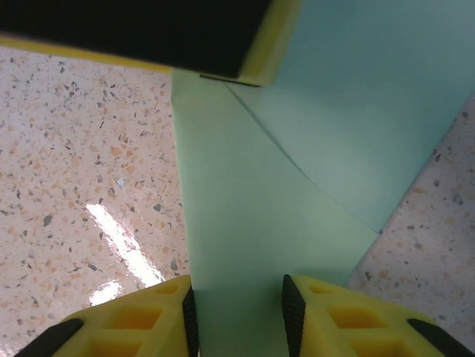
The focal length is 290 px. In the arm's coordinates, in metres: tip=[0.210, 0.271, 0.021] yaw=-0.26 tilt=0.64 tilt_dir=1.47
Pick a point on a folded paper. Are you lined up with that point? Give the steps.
Folded paper: at (245, 223)
Spot straight below the gripper: (247, 282)
Gap right in the picture ≈ -0.001 m
Gap up in the picture ≈ 0.022 m
Picture right, in the arm's axes = (cos(yaw), sin(yaw)) = (cos(-0.26), sin(-0.26)) = (0.966, -0.257)
Picture up, in the arm's axes = (-sin(yaw), cos(yaw)) = (0.257, 0.966)
Move = gap right × picture right + gap up × picture up = -0.001 × (0.966, -0.257) + 0.022 × (0.257, 0.966) = (0.005, 0.022) m
New position = tip + move = (0.210, 0.271) + (0.005, 0.022) = (0.215, 0.293) m
Distance to move = √(0.005² + 0.022²) = 0.023 m
Lined up (within 0.02 m)? 0.023 ≥ 0.02, so no
